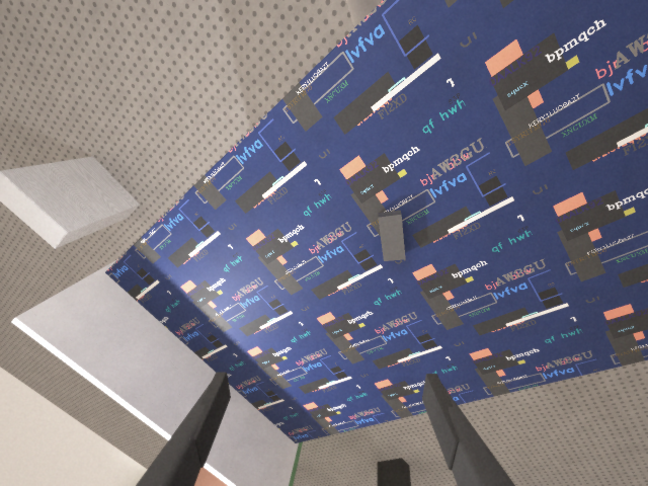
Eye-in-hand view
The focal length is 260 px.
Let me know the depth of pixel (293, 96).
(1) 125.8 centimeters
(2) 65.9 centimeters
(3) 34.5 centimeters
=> 3
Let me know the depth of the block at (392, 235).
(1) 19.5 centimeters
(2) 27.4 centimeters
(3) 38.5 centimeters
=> 3
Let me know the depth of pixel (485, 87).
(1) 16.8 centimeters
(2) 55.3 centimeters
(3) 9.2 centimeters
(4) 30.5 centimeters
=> 4
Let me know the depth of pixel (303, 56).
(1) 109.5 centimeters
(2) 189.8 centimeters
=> 1
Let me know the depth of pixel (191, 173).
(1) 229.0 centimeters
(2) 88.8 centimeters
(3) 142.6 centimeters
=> 3
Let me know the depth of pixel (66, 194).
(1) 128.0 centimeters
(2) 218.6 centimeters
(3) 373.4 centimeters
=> 1
